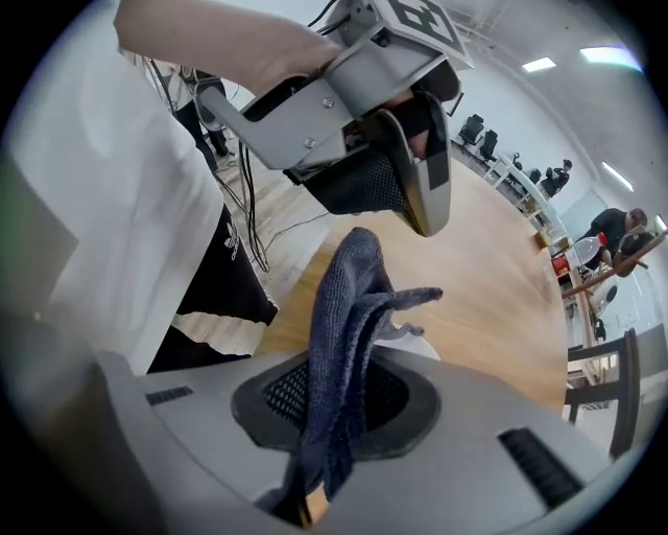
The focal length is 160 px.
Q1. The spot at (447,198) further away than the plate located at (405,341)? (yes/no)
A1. No

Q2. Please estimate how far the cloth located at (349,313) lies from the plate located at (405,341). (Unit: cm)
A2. Measured point to point, the cloth located at (349,313) and the plate located at (405,341) are 8.7 centimetres apart.

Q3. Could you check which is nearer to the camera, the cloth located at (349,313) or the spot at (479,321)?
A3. Of the cloth located at (349,313) and the spot at (479,321), the lower depth value goes to the cloth located at (349,313).

